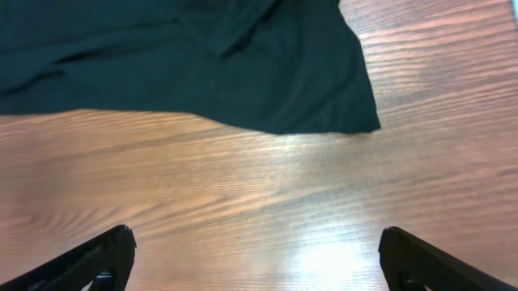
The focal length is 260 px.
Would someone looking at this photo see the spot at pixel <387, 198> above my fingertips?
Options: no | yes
yes

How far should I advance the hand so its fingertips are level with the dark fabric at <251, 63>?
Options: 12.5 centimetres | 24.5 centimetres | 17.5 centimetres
24.5 centimetres

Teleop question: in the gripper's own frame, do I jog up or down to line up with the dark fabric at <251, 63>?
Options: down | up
up

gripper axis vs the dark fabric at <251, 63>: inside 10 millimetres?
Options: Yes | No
No

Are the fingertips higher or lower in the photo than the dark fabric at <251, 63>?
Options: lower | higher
lower

